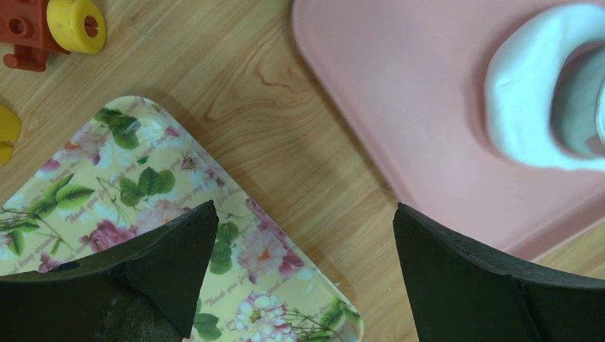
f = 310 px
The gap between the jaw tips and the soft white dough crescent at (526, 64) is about 15 centimetres.
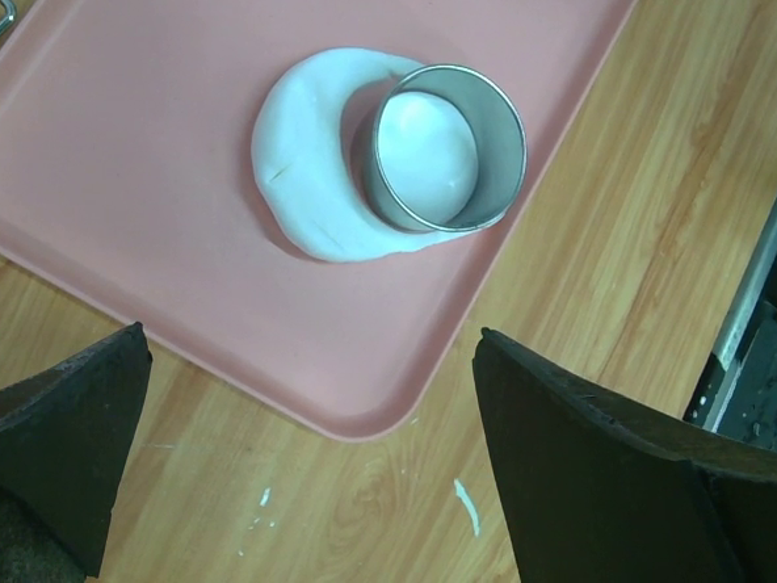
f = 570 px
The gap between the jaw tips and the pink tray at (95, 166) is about 13 centimetres.
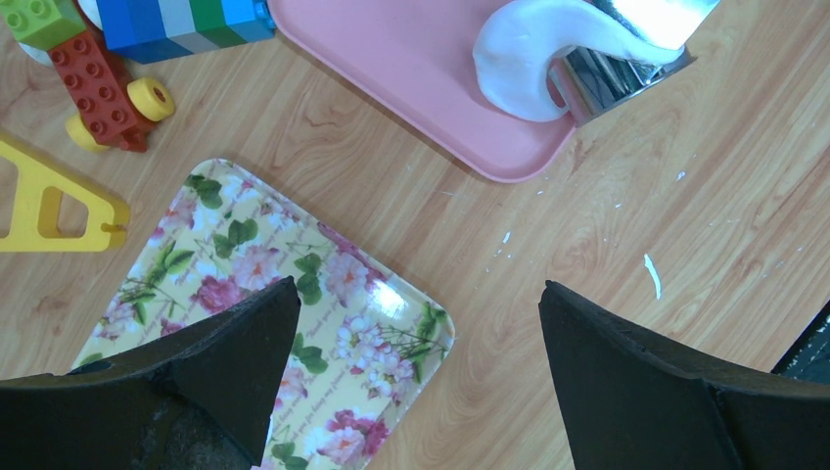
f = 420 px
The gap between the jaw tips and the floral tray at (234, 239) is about 20 centimetres.
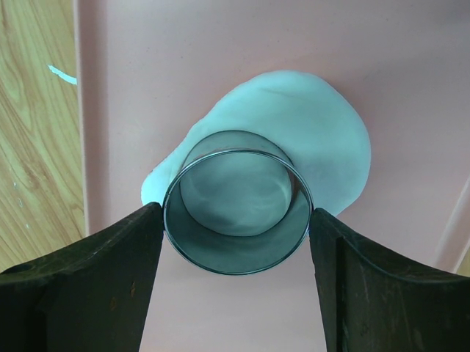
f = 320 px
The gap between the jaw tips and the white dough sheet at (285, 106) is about 6 centimetres.
